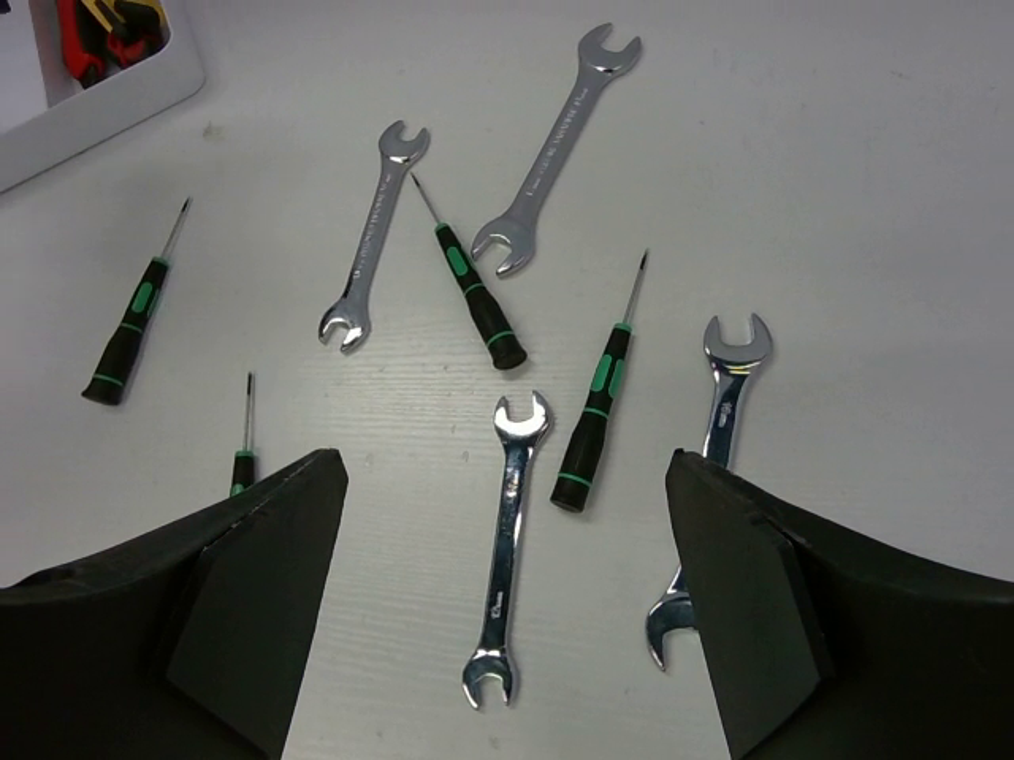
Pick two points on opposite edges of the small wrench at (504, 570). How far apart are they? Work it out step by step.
Actual span ~ 12.0 cm
Opposite edges: (491, 678), (523, 420)
Apparent span = sqrt((523 - 491)**2 + (678 - 420)**2) = 260 px
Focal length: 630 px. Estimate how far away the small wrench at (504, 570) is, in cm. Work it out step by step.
Distance from the camera = focal length * actual span / apparent span = 630 * 12.0 / 260 = 29.1 cm
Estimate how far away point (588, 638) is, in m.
0.278
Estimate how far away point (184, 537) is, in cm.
9.0
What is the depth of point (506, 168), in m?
0.370
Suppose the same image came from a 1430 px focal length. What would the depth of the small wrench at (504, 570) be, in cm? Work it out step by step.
Distance from the camera = focal length * actual span / apparent span = 1430 * 12.0 / 260 = 66.0 cm
